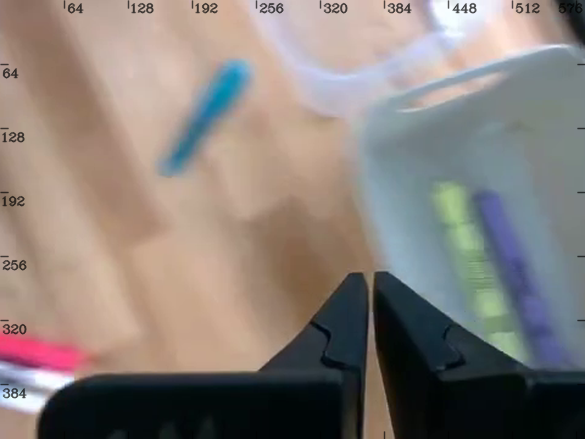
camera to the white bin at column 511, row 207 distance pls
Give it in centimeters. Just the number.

25.6

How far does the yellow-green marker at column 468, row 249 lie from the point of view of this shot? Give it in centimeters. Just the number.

25.2

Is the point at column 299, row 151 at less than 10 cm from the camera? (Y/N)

N

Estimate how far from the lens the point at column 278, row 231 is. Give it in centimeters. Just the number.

25.8

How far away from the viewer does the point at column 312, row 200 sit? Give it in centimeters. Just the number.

26.0

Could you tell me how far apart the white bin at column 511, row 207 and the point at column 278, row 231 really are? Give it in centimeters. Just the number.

15.8

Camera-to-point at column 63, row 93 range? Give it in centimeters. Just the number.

26.7

